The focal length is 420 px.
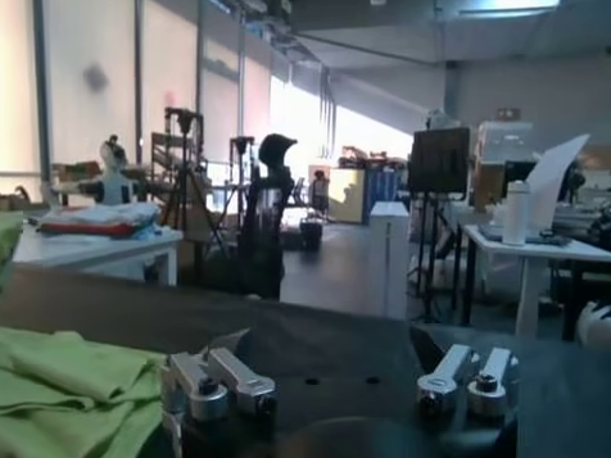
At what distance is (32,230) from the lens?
1.264 m

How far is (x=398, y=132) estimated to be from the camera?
23.904 ft

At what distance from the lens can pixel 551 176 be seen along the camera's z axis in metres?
2.142

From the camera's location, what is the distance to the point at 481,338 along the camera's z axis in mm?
563

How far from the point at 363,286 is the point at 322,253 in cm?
137.2

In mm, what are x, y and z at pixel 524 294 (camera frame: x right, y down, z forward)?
(714, 213, 1355)

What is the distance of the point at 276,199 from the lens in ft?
6.967

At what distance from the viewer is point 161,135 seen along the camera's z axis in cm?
519.3

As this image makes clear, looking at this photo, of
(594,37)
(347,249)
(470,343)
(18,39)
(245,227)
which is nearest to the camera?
(470,343)

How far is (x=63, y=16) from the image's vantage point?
12.938 ft

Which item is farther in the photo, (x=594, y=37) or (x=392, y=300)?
(x=594, y=37)

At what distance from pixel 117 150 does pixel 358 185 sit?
494.2 cm

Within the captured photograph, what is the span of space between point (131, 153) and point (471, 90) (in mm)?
5406

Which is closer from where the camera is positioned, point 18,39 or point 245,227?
point 245,227

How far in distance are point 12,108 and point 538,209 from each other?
13.283 ft

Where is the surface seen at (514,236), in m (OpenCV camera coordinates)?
(0.642, 0.024, 1.283)

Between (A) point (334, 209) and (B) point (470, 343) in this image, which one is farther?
(A) point (334, 209)

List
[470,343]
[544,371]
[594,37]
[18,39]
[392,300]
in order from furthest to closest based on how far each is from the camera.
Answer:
[594,37] → [18,39] → [392,300] → [470,343] → [544,371]

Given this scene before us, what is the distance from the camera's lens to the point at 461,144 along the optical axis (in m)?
2.056

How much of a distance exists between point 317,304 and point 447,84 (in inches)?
213.15

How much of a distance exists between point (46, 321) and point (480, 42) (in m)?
7.184

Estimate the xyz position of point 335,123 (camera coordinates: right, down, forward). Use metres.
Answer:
(0.532, -1.829, 7.402)

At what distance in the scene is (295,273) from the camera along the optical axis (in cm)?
403.9
